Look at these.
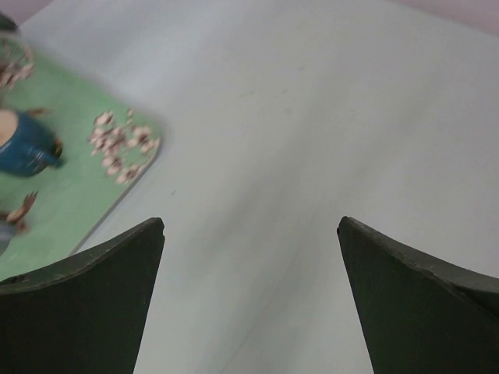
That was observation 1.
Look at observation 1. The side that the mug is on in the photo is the left.
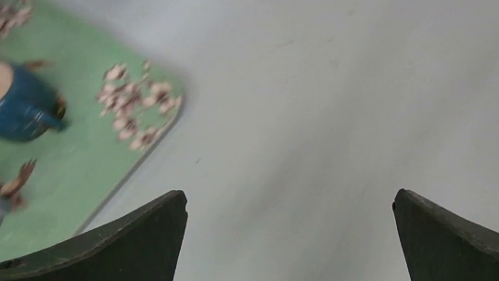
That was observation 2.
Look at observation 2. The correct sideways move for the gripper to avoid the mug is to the right.
